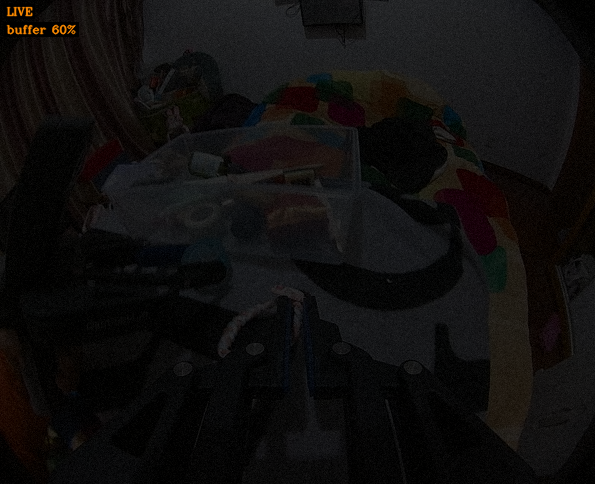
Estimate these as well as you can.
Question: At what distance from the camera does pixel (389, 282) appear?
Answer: about 0.175 m

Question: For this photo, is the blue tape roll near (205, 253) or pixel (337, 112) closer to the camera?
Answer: the blue tape roll near (205, 253)

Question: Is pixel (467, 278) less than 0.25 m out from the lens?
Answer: yes

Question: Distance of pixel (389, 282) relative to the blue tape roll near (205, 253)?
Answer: about 0.151 m

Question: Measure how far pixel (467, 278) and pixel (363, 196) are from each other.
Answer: about 0.145 m

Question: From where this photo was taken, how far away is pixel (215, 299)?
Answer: about 0.175 m

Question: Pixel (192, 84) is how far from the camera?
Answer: about 1.354 m

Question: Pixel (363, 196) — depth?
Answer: about 0.250 m

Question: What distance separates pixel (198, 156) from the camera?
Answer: about 0.274 m

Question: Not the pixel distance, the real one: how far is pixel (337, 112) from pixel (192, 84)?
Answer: about 1.432 m

